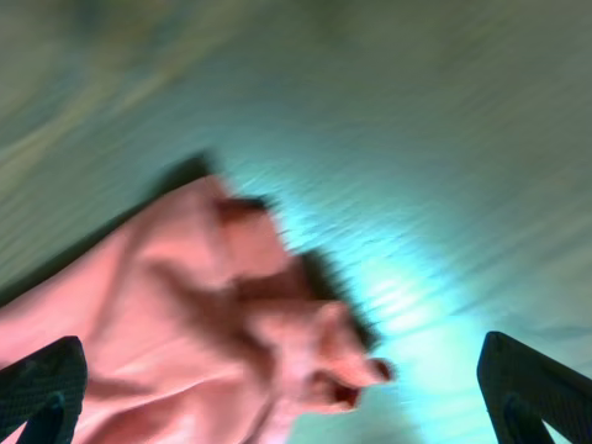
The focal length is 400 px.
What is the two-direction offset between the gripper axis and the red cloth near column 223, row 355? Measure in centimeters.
2.5 left, 6.0 down
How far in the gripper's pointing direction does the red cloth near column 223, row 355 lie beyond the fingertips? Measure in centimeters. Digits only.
6.7
